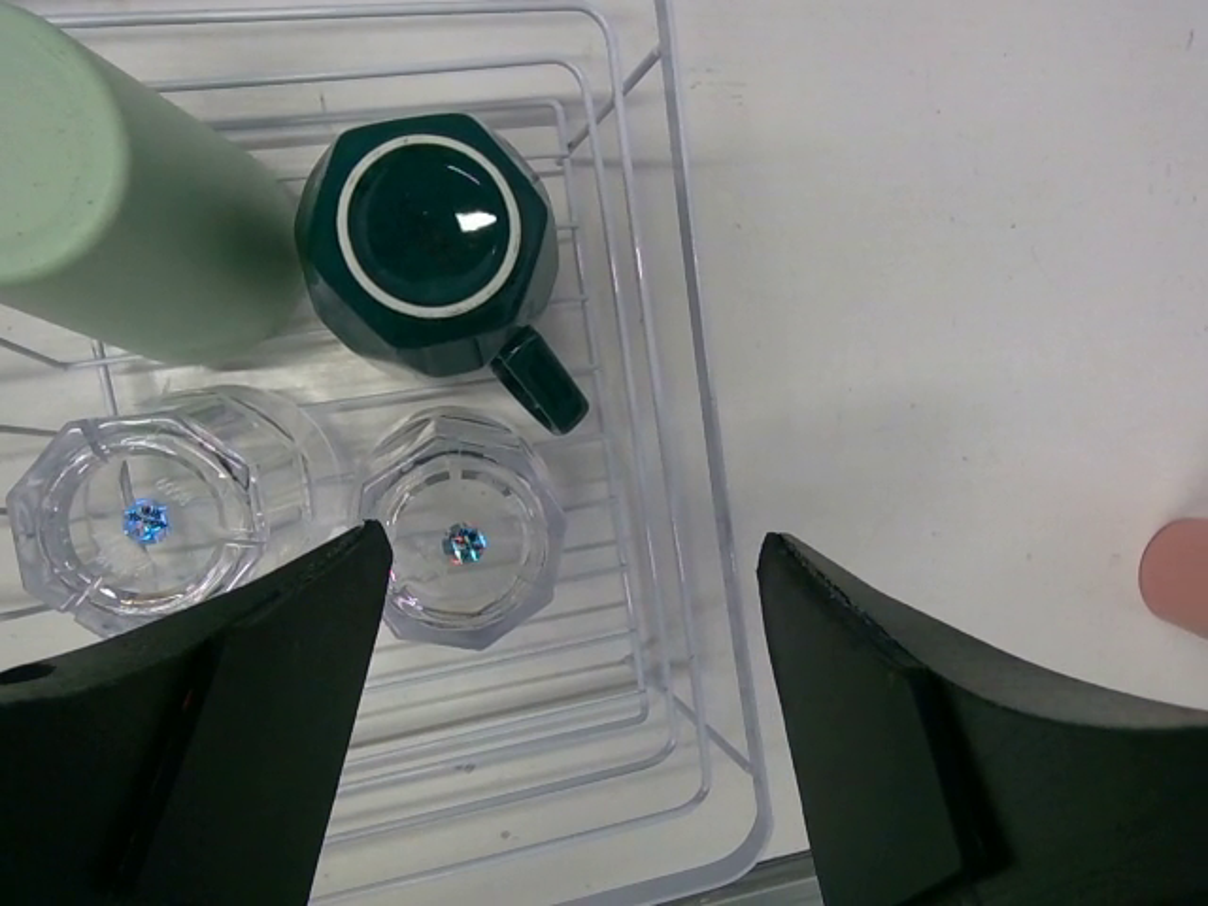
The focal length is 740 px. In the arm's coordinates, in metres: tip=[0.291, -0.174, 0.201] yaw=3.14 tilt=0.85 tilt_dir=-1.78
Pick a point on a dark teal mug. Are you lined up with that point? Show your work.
Dark teal mug: pixel (425, 231)
Going straight down, the gripper lands at: (525, 500)
Gap right in the image ≈ -0.030 m
Gap up in the image ≈ 0.074 m
Image right, in the arm's axes = (cos(yaw), sin(yaw)) = (cos(3.14), sin(3.14)) = (-1.000, 0.002)
Image up, in the arm's axes = (-sin(yaw), cos(yaw)) = (-0.002, -1.000)
Move = gap right × image right + gap up × image up = -0.030 × (-1.000, 0.002) + 0.074 × (-0.002, -1.000) = (0.030, -0.074) m
New position = tip + move = (0.291, -0.174) + (0.030, -0.074) = (0.321, -0.248) m
Length of the move = √(0.030² + (-0.074)²) = 0.080 m
Lined up (within 0.02 m)? 0.080 ≥ 0.02, so no
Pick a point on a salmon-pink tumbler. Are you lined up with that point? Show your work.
Salmon-pink tumbler: pixel (1176, 555)
Going straight down, the gripper lands at: (525, 500)
Gap right in the image ≈ 0.357 m
Gap up in the image ≈ -0.045 m
Image right, in the arm's axes = (cos(yaw), sin(yaw)) = (cos(3.14), sin(3.14)) = (-1.000, 0.002)
Image up, in the arm's axes = (-sin(yaw), cos(yaw)) = (-0.002, -1.000)
Move = gap right × image right + gap up × image up = 0.357 × (-1.000, 0.002) + (-0.045) × (-0.002, -1.000) = (-0.357, 0.046) m
New position = tip + move = (0.291, -0.174) + (-0.357, 0.046) = (-0.066, -0.128) m
Length of the move = √((-0.357)² + 0.046²) = 0.360 m
Lined up (within 0.02 m)? 0.360 ≥ 0.02, so no
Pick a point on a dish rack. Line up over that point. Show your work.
Dish rack: pixel (576, 759)
Going straight down, the gripper lands at: (525, 500)
Gap right in the image ≈ 0.038 m
Gap up in the image ≈ -0.140 m
Image right, in the arm's axes = (cos(yaw), sin(yaw)) = (cos(3.14), sin(3.14)) = (-1.000, 0.002)
Image up, in the arm's axes = (-sin(yaw), cos(yaw)) = (-0.002, -1.000)
Move = gap right × image right + gap up × image up = 0.038 × (-1.000, 0.002) + (-0.140) × (-0.002, -1.000) = (-0.038, 0.140) m
New position = tip + move = (0.291, -0.174) + (-0.038, 0.140) = (0.253, -0.034) m
Length of the move = √((-0.038)² + 0.140²) = 0.145 m
Lined up already (within 0.02 m)? 0.145 ≥ 0.02, so no
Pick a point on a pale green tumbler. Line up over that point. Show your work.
Pale green tumbler: pixel (148, 234)
Going straight down, the gripper lands at: (525, 500)
Gap right in the image ≈ -0.094 m
Gap up in the image ≈ 0.069 m
Image right, in the arm's axes = (cos(yaw), sin(yaw)) = (cos(3.14), sin(3.14)) = (-1.000, 0.002)
Image up, in the arm's axes = (-sin(yaw), cos(yaw)) = (-0.002, -1.000)
Move = gap right × image right + gap up × image up = -0.094 × (-1.000, 0.002) + 0.069 × (-0.002, -1.000) = (0.094, -0.069) m
New position = tip + move = (0.291, -0.174) + (0.094, -0.069) = (0.385, -0.243) m
Length of the move = √(0.094² + (-0.069)²) = 0.117 m
Lined up already (within 0.02 m)? 0.117 ≥ 0.02, so no
